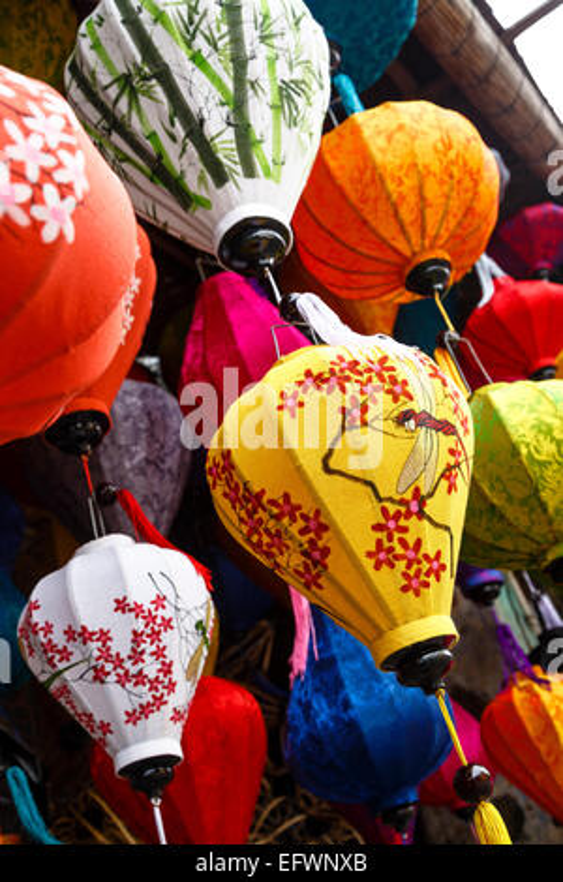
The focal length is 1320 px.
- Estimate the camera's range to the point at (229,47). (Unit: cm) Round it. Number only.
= 155
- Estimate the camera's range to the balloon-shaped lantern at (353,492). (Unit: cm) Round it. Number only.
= 138
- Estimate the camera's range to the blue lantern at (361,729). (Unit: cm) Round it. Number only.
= 176
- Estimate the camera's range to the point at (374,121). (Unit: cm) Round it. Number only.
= 185
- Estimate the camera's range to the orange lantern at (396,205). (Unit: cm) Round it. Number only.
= 179
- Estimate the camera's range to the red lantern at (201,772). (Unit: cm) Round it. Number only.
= 176
